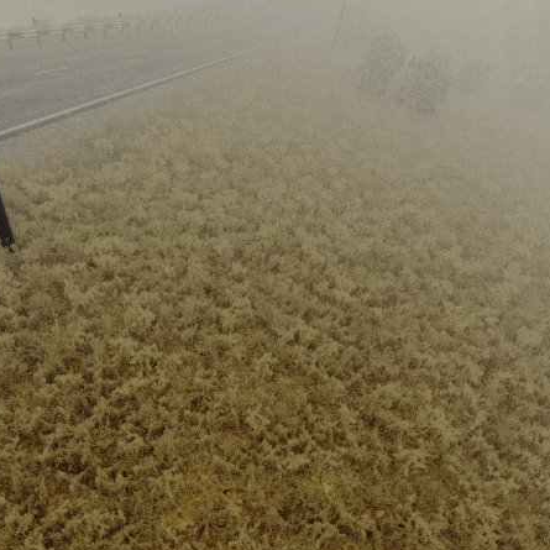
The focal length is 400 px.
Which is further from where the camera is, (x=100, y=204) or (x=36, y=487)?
(x=100, y=204)

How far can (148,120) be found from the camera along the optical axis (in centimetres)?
1723

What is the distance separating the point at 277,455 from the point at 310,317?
3978 millimetres

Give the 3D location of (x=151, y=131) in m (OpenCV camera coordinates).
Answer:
(-4.88, -5.60, 16.26)

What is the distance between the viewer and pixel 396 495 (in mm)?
6611

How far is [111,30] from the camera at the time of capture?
31.2 meters

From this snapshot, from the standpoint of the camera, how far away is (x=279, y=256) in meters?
11.6

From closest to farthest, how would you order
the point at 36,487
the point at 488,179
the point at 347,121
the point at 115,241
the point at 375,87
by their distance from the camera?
the point at 36,487, the point at 115,241, the point at 488,179, the point at 347,121, the point at 375,87

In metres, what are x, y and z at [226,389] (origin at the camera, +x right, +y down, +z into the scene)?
(-0.89, 2.14, 7.18)

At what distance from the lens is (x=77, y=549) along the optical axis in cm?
527

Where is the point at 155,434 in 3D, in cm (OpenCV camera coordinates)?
(-211, 283, 680)

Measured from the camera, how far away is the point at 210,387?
7.45 m

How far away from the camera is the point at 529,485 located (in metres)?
6.93

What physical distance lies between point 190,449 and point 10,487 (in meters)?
2.61

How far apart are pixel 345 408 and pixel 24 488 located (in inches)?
209

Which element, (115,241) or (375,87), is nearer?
(115,241)

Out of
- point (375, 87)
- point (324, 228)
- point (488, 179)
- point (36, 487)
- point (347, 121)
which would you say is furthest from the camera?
point (375, 87)

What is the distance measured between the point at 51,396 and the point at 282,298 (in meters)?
5.32

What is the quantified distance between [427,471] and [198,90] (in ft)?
73.2

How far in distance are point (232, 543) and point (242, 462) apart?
4.91 ft

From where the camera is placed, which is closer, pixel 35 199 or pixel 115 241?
pixel 115 241

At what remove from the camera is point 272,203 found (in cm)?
1329

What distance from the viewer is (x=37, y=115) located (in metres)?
15.9
